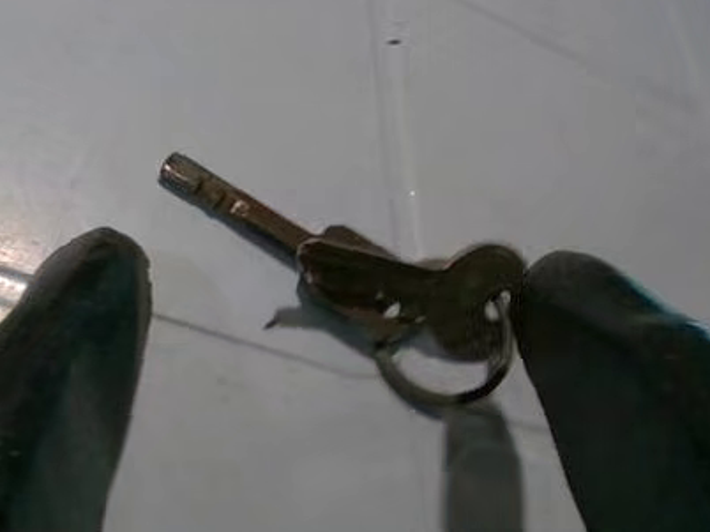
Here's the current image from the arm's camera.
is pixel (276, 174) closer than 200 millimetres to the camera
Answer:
Yes
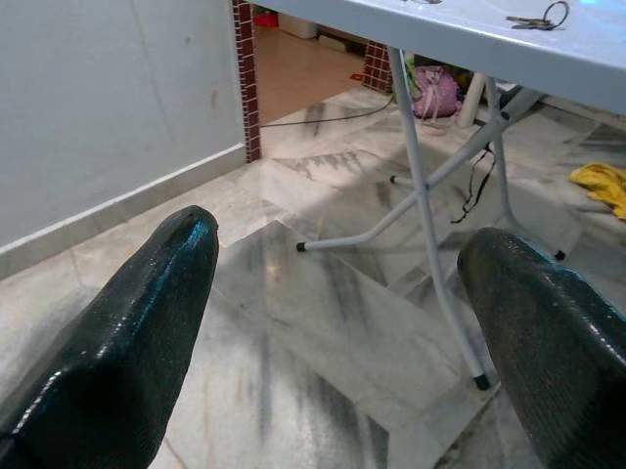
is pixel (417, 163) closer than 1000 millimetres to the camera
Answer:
Yes
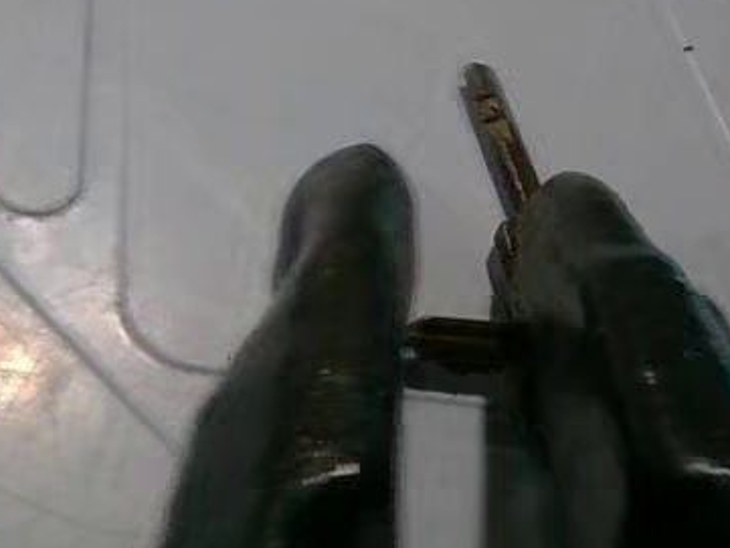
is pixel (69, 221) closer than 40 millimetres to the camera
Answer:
No
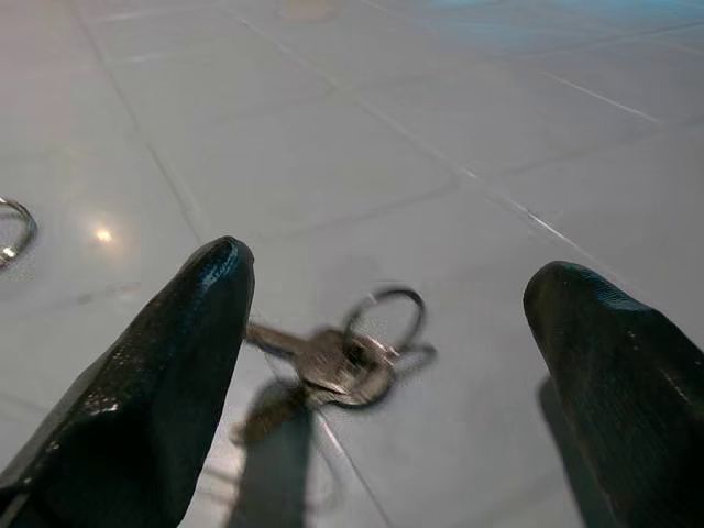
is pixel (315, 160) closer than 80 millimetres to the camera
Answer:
No
